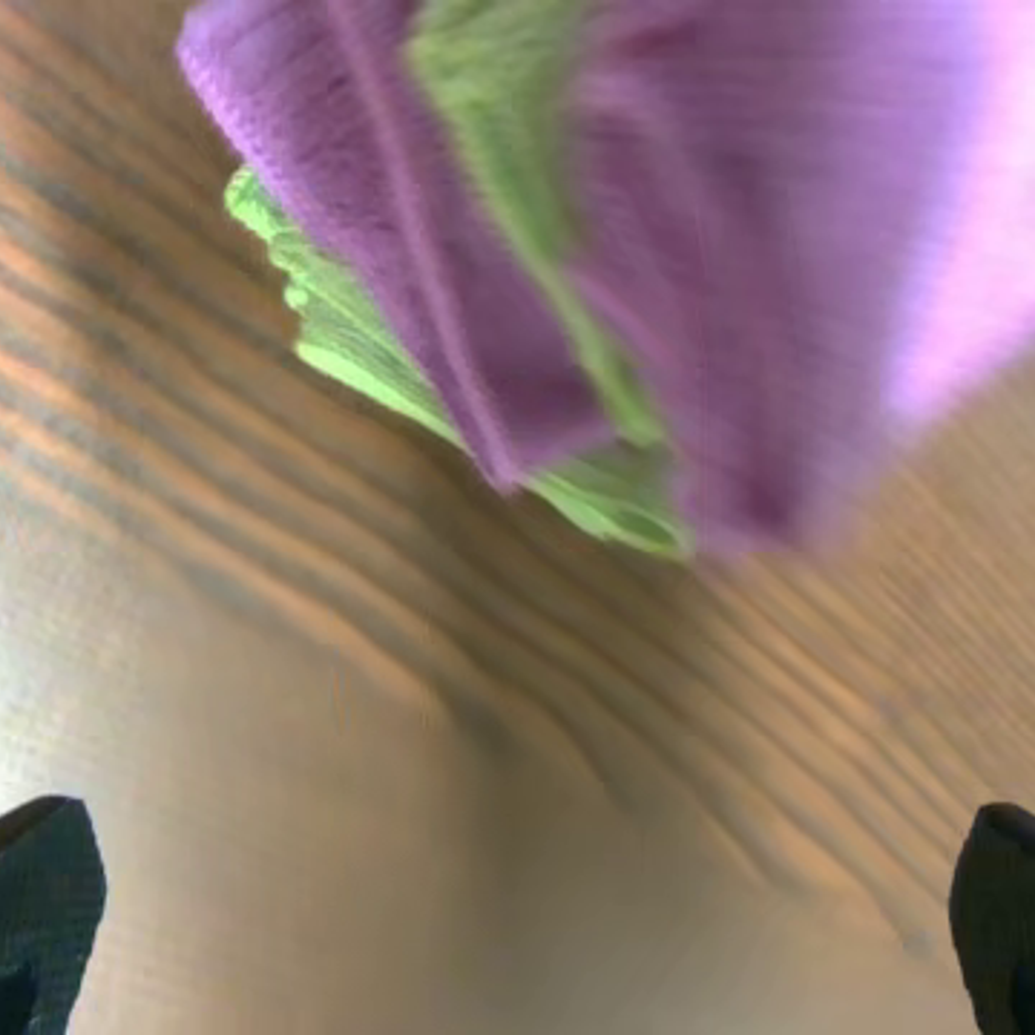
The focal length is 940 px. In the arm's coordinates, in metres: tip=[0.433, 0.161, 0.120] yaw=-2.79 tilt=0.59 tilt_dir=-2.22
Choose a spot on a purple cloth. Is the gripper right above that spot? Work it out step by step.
Purple cloth: pixel (291, 61)
Going straight down, the gripper lands at: (222, 589)
Gap right in the picture ≈ 0.008 m
Gap up in the picture ≈ 0.104 m
Picture right, in the arm's axes = (cos(yaw), sin(yaw)) = (cos(-2.79), sin(-2.79)) = (-0.939, -0.344)
Picture up, in the arm's axes = (-sin(yaw), cos(yaw)) = (0.344, -0.939)
Move = gap right · picture right + gap up · picture up = 0.008 · (-0.939, -0.344) + 0.104 · (0.344, -0.939) = (0.028, -0.100) m
Target = tip + move = (0.433, 0.161) + (0.028, -0.100) = (0.461, 0.061) m
Length of the move = √(0.028² + (-0.100)²) = 0.104 m
Lined up (within 0.02 m)? 0.104 ≥ 0.02, so no
